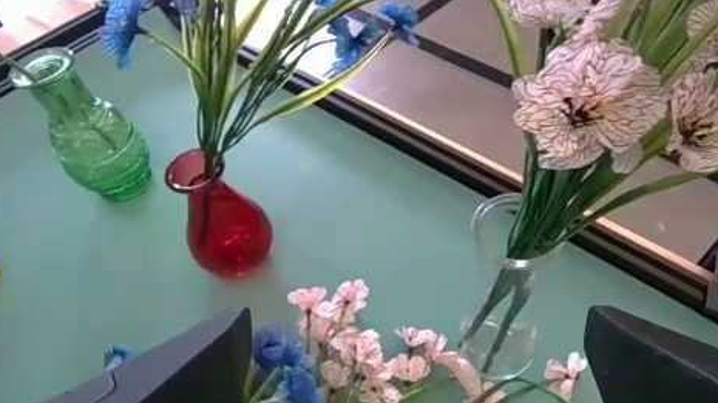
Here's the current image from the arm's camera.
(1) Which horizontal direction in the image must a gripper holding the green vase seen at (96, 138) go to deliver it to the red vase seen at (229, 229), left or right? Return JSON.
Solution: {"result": "right"}
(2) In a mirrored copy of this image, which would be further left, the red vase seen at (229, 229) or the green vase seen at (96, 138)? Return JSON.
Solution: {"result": "the red vase"}
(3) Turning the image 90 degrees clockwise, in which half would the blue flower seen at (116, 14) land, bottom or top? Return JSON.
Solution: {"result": "top"}
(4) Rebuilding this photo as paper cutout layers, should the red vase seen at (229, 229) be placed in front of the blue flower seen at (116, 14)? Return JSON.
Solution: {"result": "no"}
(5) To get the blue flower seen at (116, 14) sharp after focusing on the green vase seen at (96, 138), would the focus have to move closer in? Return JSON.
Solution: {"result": "yes"}
